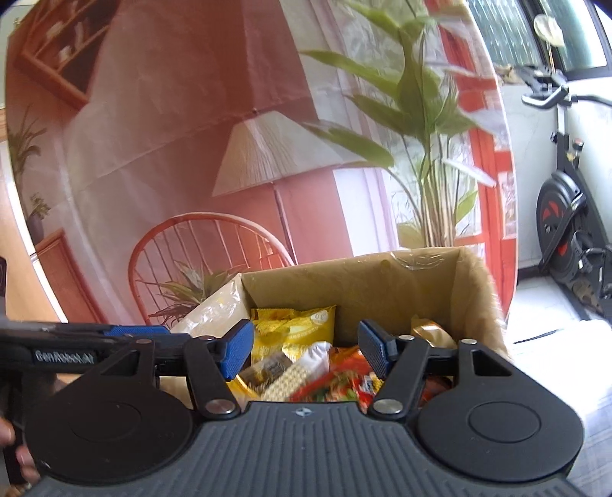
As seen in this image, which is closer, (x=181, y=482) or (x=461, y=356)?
(x=181, y=482)

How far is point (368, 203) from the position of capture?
19.93 inches

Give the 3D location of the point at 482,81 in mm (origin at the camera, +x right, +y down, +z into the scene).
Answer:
(353, -339, 399)

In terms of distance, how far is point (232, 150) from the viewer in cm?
47.5

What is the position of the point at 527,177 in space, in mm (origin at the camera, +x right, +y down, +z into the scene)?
(1196, -413, 1129)

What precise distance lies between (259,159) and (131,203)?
29.0 centimetres

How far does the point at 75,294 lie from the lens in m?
0.595

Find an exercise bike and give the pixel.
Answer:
(565,214)

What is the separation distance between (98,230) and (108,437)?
66.4 cm

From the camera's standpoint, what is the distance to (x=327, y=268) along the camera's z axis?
0.334 m

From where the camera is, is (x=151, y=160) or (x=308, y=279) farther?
(x=151, y=160)

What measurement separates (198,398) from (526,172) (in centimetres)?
168.2

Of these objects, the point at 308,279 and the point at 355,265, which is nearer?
the point at 355,265

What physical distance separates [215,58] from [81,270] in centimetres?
59.0

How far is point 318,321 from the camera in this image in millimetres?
324

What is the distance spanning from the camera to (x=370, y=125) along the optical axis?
0.456m

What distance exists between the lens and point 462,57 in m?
0.386

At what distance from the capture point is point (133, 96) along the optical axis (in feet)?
1.416
